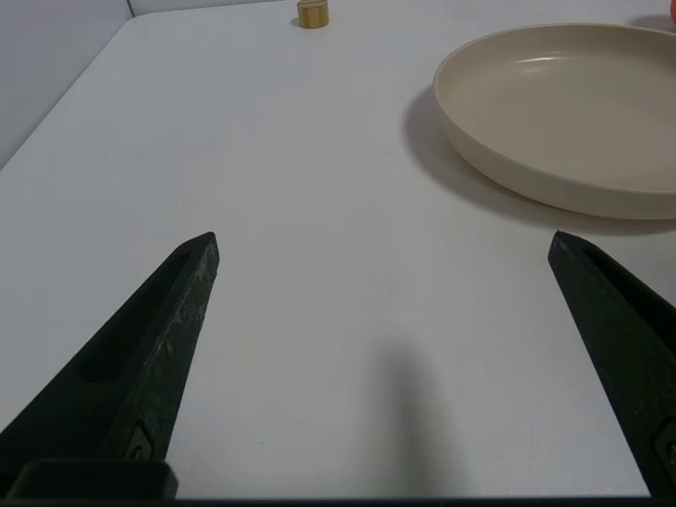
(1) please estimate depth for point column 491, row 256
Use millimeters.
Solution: about 233 millimeters
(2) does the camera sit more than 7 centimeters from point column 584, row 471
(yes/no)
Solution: yes
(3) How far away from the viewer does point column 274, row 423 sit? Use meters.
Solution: about 0.182 meters
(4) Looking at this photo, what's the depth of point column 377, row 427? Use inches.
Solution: about 7.0 inches
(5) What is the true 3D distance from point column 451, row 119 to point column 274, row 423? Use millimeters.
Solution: about 190 millimeters
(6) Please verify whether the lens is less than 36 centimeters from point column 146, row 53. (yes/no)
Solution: no
